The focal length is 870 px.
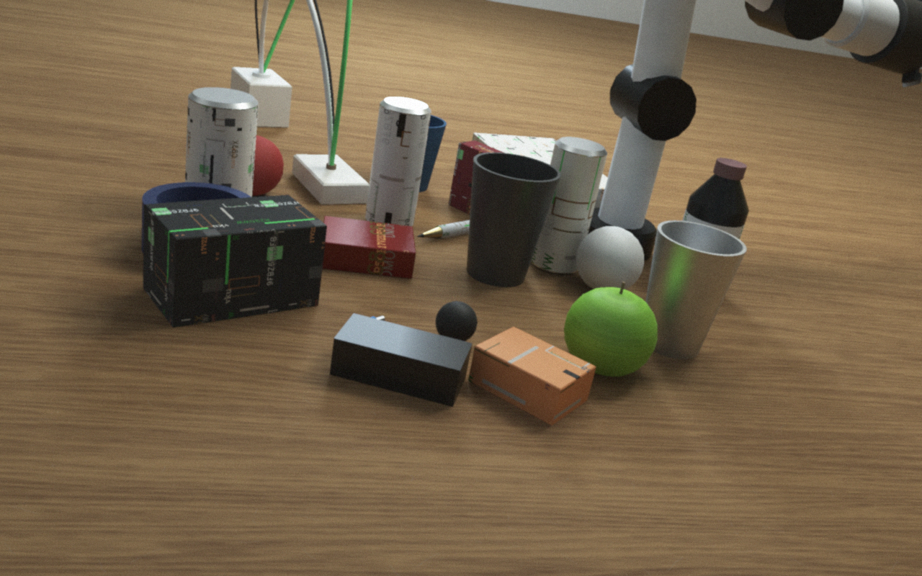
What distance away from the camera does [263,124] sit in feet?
3.906

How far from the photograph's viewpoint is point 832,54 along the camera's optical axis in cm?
334.3

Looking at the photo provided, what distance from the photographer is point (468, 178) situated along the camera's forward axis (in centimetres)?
100.3

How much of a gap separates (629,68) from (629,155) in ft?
0.307

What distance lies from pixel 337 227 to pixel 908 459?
1.744 feet

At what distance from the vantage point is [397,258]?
81.4 centimetres

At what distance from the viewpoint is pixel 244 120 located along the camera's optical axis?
83.3 centimetres

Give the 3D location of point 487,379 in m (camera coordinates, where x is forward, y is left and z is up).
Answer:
(0.659, -0.020, -0.070)

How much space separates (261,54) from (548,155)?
0.414m

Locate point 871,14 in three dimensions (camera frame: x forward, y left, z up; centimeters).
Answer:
(88.3, -41.8, 27.9)

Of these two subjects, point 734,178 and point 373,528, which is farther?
point 734,178

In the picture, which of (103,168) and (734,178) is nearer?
(734,178)

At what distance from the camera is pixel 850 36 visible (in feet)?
2.940

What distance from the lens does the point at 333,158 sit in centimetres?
98.9

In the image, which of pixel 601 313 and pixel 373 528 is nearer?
pixel 373 528

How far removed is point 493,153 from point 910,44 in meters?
0.460

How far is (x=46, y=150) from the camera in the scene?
97.1cm
